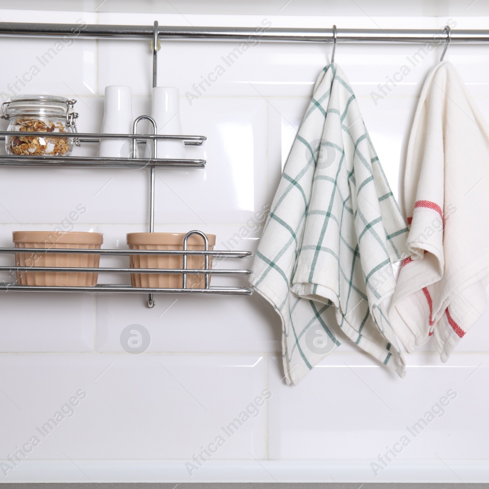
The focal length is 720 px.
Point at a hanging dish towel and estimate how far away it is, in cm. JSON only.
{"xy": [332, 237], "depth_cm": 79.3}
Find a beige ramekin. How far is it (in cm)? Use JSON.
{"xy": [56, 258], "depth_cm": 75.0}
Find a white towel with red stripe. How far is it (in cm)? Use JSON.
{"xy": [454, 217], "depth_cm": 78.8}
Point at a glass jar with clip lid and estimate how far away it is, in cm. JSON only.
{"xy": [39, 123], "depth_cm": 78.2}
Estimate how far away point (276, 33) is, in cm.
84.1
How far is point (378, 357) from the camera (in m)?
0.84
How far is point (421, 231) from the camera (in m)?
0.77
